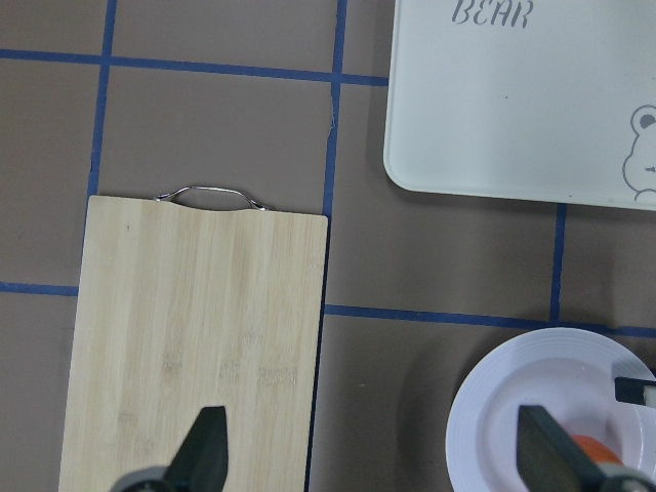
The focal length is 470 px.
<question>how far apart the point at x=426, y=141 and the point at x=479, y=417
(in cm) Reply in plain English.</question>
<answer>That's roughly 27.7 centimetres.</answer>
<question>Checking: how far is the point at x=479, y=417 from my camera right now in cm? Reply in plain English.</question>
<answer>Roughly 45.6 centimetres from the viewpoint.</answer>
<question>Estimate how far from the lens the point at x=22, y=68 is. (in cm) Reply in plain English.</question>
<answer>I'd say 48.6 centimetres.</answer>
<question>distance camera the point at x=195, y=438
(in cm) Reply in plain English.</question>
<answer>The depth is 12.6 centimetres.</answer>
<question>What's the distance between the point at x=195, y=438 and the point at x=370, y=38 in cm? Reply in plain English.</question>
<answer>About 45.7 centimetres.</answer>
